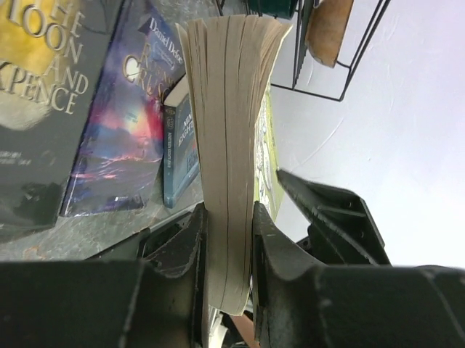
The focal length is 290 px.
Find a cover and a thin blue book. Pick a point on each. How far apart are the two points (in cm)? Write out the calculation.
Cover: at (117, 166), depth ≈ 29.4 cm
Thin blue book: at (182, 170), depth ≈ 45.9 cm
Gap across the image ≈ 3.6 cm
Depth gap = 45.9 − 29.4 = 16.5 cm
Straight-line distance = √(gap across the image² + depth gap²) = √(3.6² + 16.5²) = 16.9 cm
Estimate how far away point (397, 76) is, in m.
0.686
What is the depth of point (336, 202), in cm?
24.2
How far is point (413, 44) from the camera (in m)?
0.671
